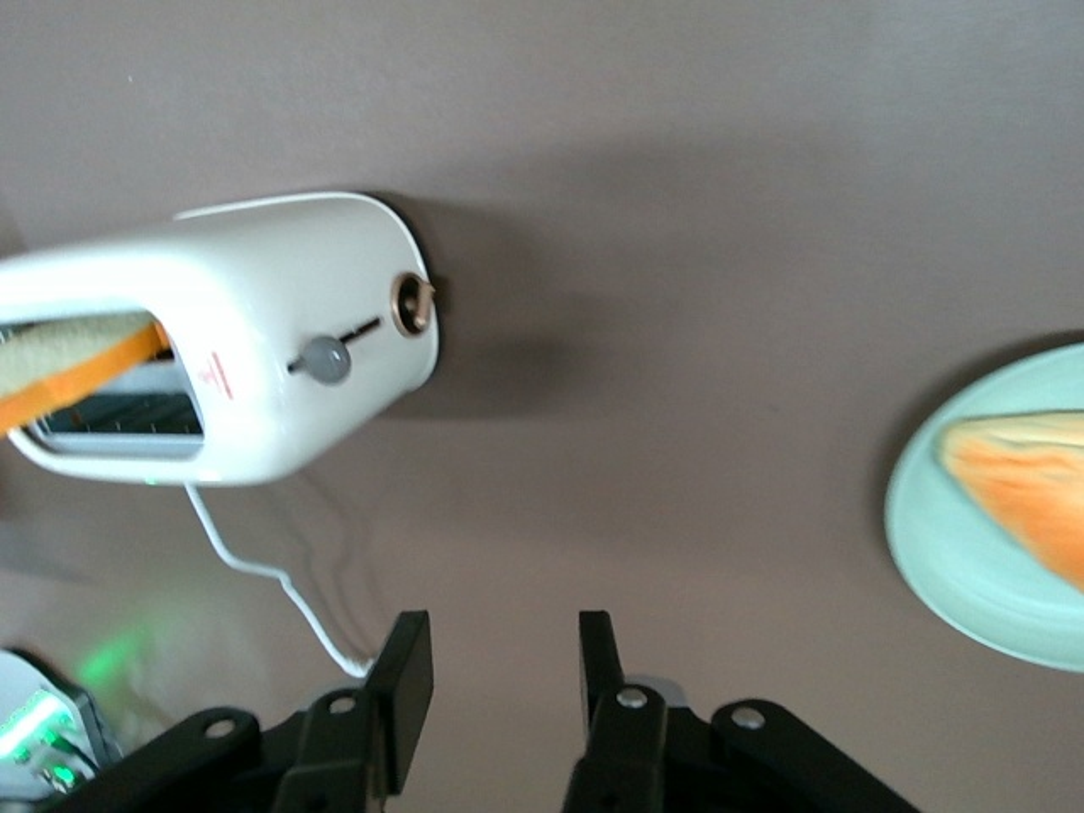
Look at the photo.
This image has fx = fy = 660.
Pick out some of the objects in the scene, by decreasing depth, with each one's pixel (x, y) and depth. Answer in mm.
- electronic device with green light: [55, 741], 893 mm
- light blue plate: [969, 571], 378 mm
- orange bread slice: [1027, 471], 321 mm
- white toaster: [288, 322], 304 mm
- orange bread slice: [46, 368], 298 mm

